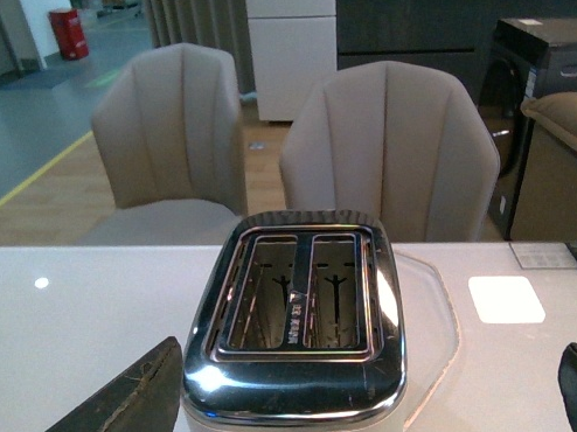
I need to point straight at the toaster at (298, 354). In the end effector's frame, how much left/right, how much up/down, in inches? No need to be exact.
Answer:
left 1 inch; down 5 inches
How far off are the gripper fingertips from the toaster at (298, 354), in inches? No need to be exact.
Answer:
8 inches
